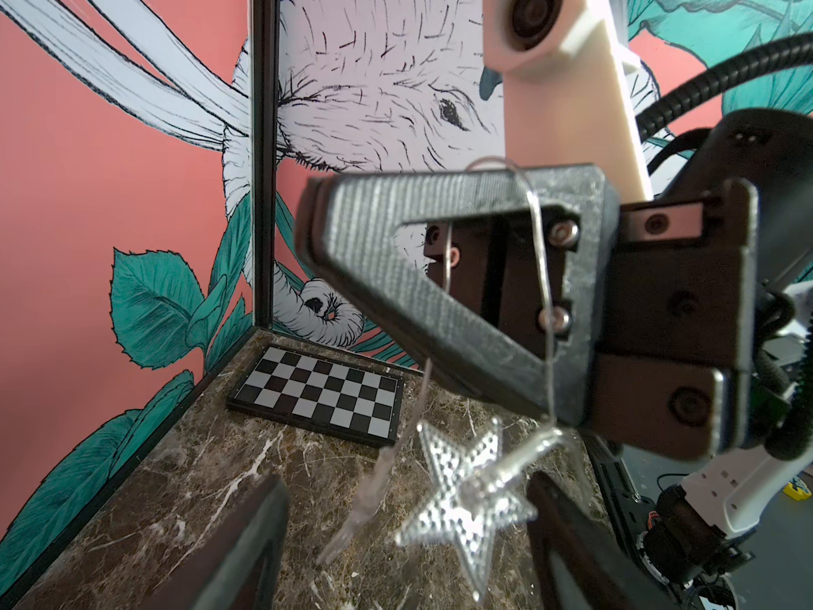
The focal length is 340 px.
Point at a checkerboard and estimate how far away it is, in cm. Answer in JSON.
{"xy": [326, 397], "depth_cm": 59.9}
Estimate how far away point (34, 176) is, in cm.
31.1
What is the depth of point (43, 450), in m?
0.373
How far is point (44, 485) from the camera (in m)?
0.383
